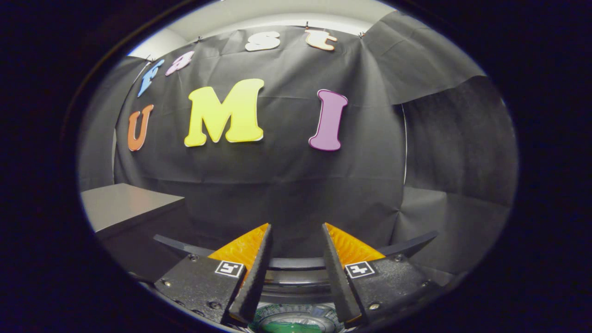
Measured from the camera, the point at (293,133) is 57 cm away.
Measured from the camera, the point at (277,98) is 53 cm away.
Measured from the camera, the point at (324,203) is 65 cm away.
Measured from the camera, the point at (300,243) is 67 cm away.
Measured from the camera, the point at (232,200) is 58 cm away.
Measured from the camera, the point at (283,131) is 56 cm away.
